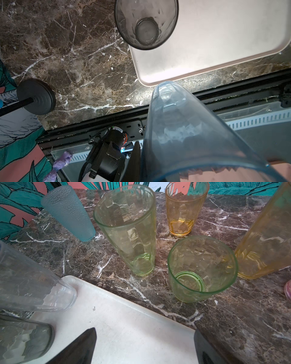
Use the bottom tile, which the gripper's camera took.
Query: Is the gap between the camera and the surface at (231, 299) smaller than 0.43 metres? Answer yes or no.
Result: Yes
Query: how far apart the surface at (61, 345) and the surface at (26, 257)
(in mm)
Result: 164 millimetres
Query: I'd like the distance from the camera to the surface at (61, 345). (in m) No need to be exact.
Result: 0.20 metres
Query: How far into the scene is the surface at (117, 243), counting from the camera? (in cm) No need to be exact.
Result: 14 centimetres
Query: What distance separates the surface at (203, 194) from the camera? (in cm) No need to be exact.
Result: 19 centimetres
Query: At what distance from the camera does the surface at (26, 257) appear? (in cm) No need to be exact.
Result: 16 centimetres
